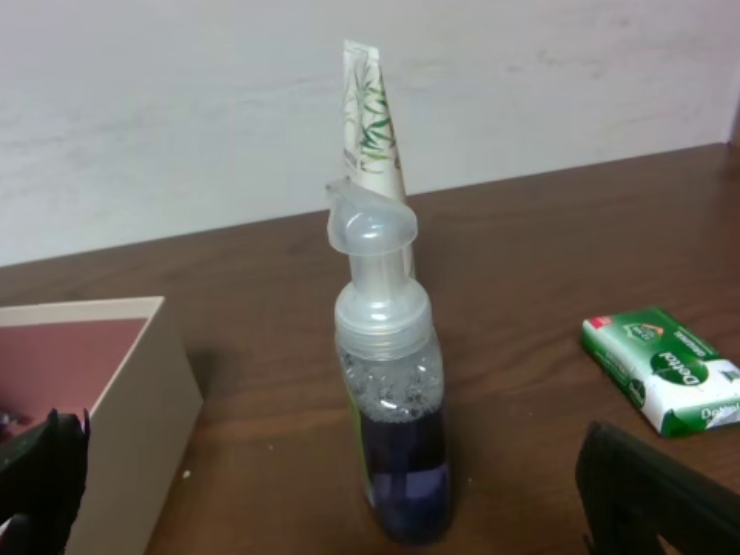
If the arm slides the green packet at [692, 393] to the left in the image, does that move it toward or away from the bottle at [384, 326]?

toward

If the bottle at [384, 326] is towed to the right on screen, is it being pulled toward the green packet at [692, 393]?

yes

